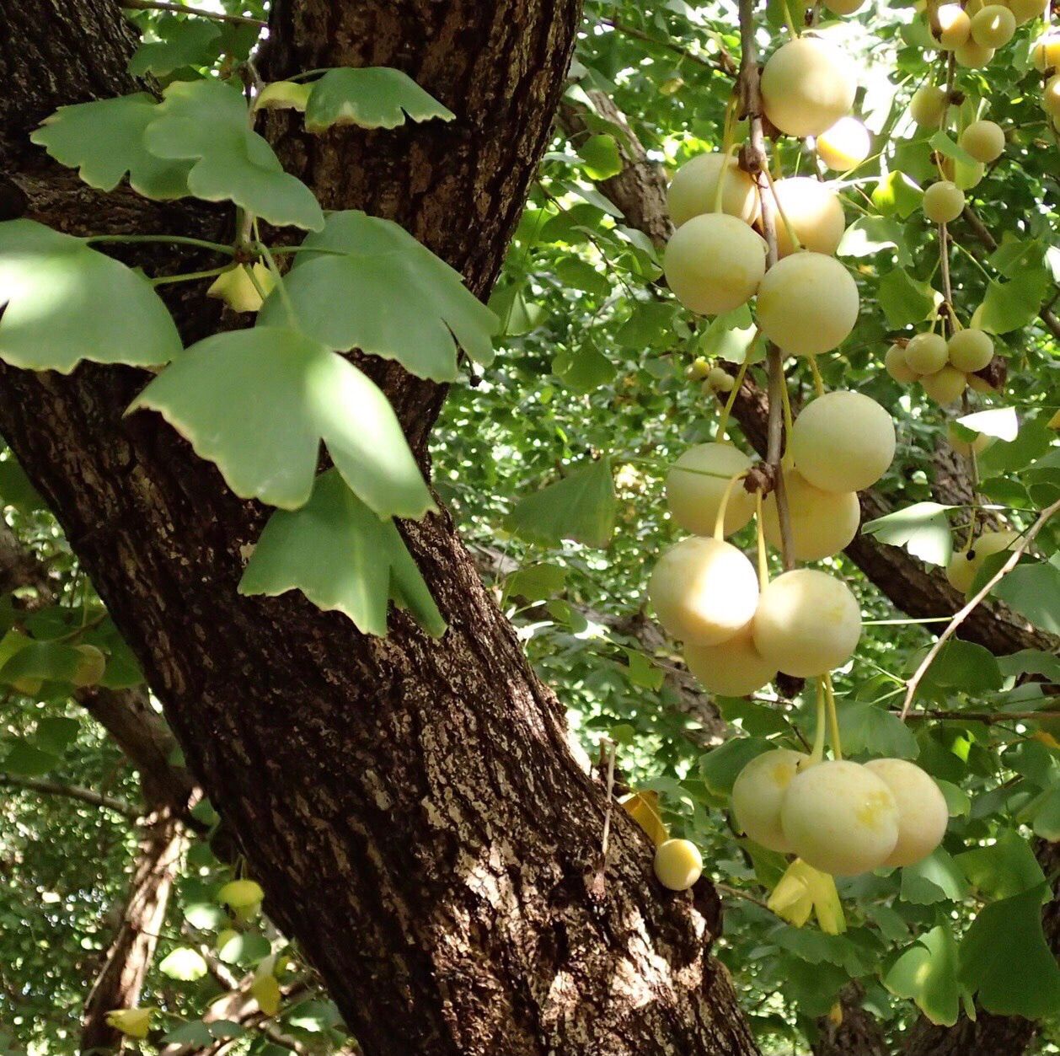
Tell me the width of the small unripe fruit located at (841, 817) in the real world. Report lengths in millimetres. Format: JSON
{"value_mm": 26}
Please work out how wide the pale yellow fruit located at (703, 591) is. Report lengths in millimetres. Format: JSON
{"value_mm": 26}
Tell me which of the ginkgo leaf located at (287, 420) and the pale yellow fruit located at (703, 591) is more distant from the lens. Format: JSON
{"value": "pale yellow fruit"}
